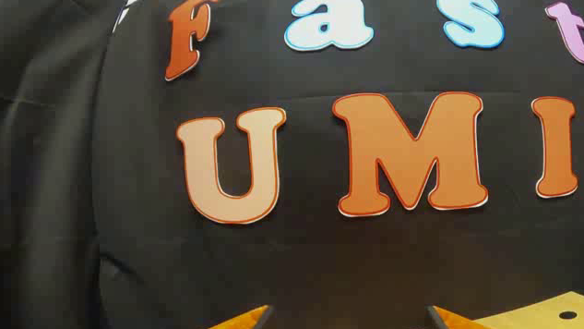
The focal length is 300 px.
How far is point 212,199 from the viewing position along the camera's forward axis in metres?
0.750

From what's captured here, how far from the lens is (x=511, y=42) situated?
539 millimetres

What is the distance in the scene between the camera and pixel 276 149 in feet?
2.397

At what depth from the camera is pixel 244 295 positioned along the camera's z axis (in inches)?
28.15

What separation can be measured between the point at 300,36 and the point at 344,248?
62.9cm

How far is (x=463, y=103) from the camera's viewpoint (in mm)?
631

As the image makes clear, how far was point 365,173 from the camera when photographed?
675 millimetres

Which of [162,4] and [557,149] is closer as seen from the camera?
[557,149]

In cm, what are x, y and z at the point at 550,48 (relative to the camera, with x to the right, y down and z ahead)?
(62.9, -36.5, 48.0)

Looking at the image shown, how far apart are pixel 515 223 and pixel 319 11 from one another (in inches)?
32.77

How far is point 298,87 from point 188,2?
56.8 cm

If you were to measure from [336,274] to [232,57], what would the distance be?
71.2cm

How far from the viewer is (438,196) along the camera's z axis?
63.1cm

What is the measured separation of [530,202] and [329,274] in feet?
1.809

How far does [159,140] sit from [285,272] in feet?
1.774

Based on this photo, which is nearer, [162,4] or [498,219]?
[498,219]

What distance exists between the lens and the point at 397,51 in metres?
0.678

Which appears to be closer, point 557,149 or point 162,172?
point 557,149

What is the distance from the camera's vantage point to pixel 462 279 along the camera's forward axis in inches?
24.43

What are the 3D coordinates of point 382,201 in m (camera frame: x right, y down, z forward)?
(0.211, 0.099, 0.664)

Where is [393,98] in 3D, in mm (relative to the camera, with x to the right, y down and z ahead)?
(241, -187, 673)
